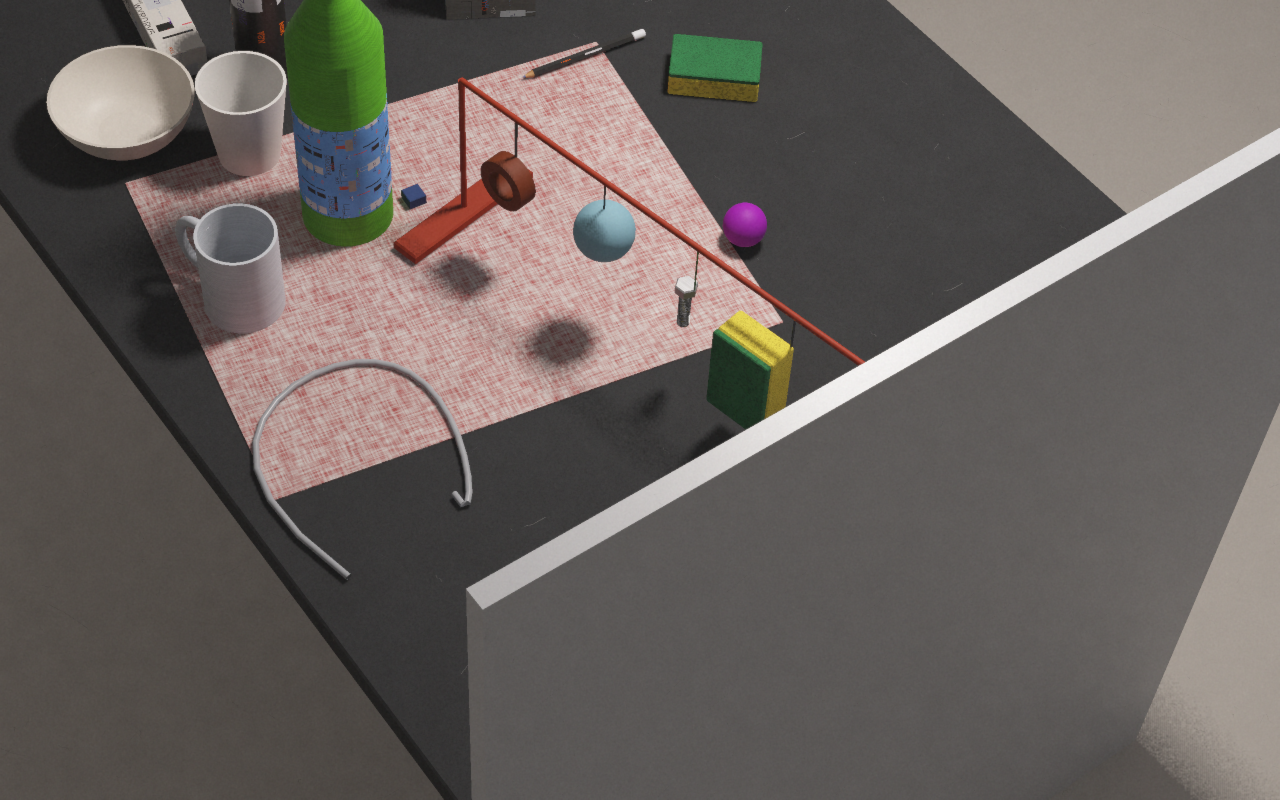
What depth does the camera see the sponge at pixel (748,371) at?
A: 3.7 metres B: 2.0 metres
Answer: B
Which one's further back, the mug at pixel (228,282) or the spot at (481,10)?
A: the spot at (481,10) B: the mug at pixel (228,282)
Answer: A
Give me the range from the camera to the pencil at pixel (586,53).
A: 1.3 metres B: 2.4 metres
Answer: B
Camera-to-bowl at pixel (121,101) range?
A: 4.9 metres B: 2.3 metres
Answer: B
Is the spot at (229,616) farther from the camera than the spot at (822,65), or is it the other way around?
A: the spot at (229,616) B: the spot at (822,65)
Answer: A
Please report the distance between the lens and the spot at (151,338).
A: 2.1 metres B: 4.6 metres C: 10.0 metres D: 1.0 metres
Answer: A
From this vantage point, how far off is the spot at (293,258)?
A: 2.2 metres B: 4.5 metres
Answer: A
